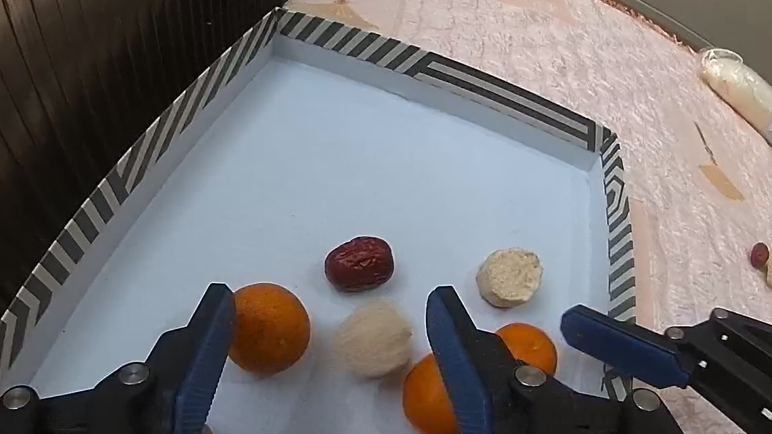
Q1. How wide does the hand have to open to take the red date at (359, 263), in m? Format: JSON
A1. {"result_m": 0.03}

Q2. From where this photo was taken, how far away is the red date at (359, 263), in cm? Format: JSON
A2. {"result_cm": 16}

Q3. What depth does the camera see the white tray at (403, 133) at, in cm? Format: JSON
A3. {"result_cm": 23}

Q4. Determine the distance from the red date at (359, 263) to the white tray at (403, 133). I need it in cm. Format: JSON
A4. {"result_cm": 10}

